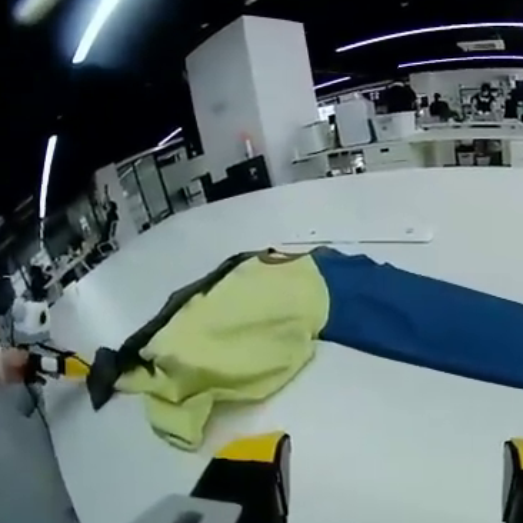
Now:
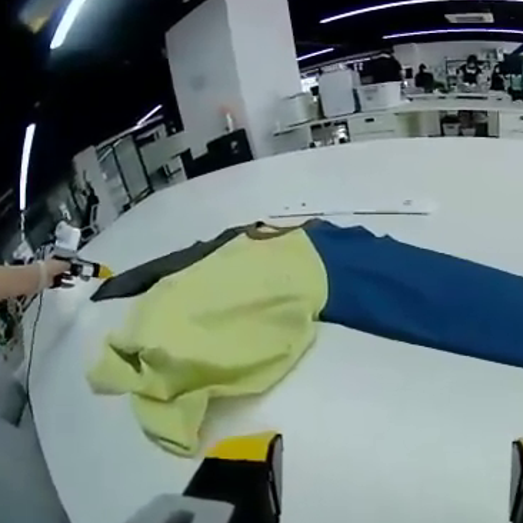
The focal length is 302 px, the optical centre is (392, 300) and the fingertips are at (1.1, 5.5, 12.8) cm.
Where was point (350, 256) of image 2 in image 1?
[352, 282]
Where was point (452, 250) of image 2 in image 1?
[448, 277]
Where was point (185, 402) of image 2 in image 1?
[192, 404]
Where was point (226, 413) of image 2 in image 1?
[228, 414]
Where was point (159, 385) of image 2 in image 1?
[170, 388]
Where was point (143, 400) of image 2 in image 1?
[155, 400]
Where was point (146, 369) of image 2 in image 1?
[159, 374]
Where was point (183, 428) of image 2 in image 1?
[189, 426]
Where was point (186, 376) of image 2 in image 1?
[195, 381]
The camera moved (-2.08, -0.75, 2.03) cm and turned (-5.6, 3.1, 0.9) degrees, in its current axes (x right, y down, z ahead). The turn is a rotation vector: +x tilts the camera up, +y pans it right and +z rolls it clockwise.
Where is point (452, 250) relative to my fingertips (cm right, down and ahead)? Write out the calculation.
Same point in image 1: (448, 277)
Lens distortion: small
Without the rotation = (448, 277) rotated by (5.6, -3.1, -0.9) degrees = (431, 247)
Parallax in x = 431 - 452 = -21 px
Pixels from centre = 431 - 392 = 39 px
Depth = (focal length * move right - pixels from centre * move ahead) / parallax = (302 * (-2.08) - 39 * 2.03) / (-21) = (-628.16 - 79.17) / (-21) = -707.33 / (-21) = 33.7 cm
Right of the camera ~ 6.8 cm
Down from the camera ~ -5.7 cm
From the fingertips = (right, down, depth) - fingertips = (6.8, -5.7, 33.7) - (1.1, 5.5, 12.8) = (5.7, -11.2, 20.9) cm
Between the fingers? no
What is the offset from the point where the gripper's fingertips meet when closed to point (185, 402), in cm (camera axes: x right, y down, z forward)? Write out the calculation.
Same point in image 1: (192, 404)
Lens distortion: too large to triangulate
Estimated depth ~ 19.9 cm
Right of the camera ~ -17.4 cm
Down from the camera ~ 8.5 cm
From the fingertips = (right, down, depth) - fingertips = (-17.4, 8.5, 19.9) - (1.1, 5.5, 12.8) = (-18.5, 3.0, 7.1) cm
Between the fingers? no
